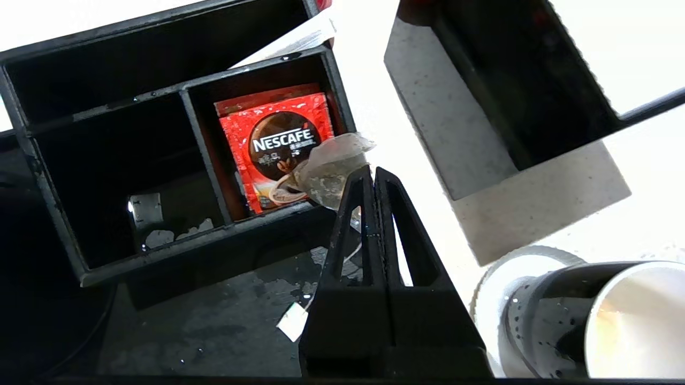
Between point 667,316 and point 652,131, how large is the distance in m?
0.18

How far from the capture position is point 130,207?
0.24 meters

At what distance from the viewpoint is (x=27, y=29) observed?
262 mm

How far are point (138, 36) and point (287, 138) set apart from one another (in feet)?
0.31

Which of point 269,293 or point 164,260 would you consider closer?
point 164,260

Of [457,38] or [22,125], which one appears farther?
[457,38]

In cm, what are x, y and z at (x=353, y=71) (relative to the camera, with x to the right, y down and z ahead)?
(0.8, -9.7, 27.1)

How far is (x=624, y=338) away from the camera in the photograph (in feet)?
0.68

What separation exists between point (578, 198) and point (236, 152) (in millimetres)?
266

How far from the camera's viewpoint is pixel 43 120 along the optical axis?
180 mm

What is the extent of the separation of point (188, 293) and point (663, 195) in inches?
14.98

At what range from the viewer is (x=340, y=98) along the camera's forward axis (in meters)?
0.19

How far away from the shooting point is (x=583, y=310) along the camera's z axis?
0.545 feet

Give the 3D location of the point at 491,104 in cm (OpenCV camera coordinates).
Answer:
(11.4, -7.1, 26.5)

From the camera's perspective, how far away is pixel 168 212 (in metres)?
0.24

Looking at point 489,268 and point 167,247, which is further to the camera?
point 489,268

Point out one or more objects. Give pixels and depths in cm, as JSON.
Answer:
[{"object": "black divided box", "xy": [161, 251], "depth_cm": 17.3}, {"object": "red Nescafe packet", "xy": [272, 145], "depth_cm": 21.2}, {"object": "greyish tea bag", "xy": [332, 166], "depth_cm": 15.8}]

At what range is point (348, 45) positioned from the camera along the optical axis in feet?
0.90
